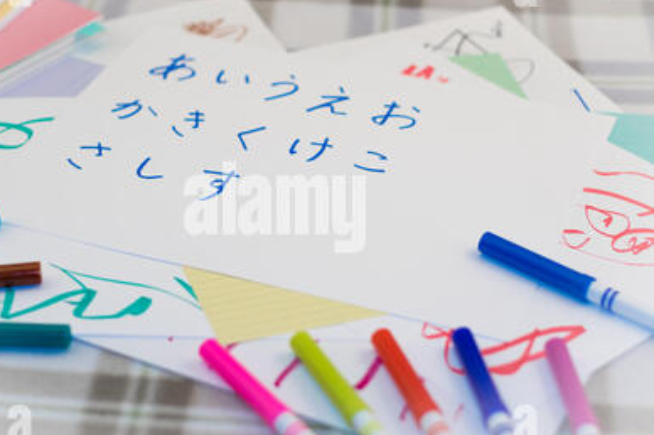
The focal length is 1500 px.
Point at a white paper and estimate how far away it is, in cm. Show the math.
Location: (400, 206)
Endpoints: (46, 150), (567, 206)
Size in the image = sqrt((567 - 46)^2 + (206 - 150)^2) = 524 px
True size: about 23.6 cm
Distance = focal length * true size / size in the image = 1500 * 23.6 / 524 = 67.6 cm
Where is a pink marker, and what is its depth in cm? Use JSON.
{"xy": [267, 405], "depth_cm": 56.5}
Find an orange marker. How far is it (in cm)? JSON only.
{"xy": [417, 398], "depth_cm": 56.3}
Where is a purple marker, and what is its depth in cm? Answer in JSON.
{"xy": [577, 403], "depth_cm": 56.5}
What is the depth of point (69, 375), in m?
0.587
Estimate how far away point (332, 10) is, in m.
0.822
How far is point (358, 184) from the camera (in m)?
0.674
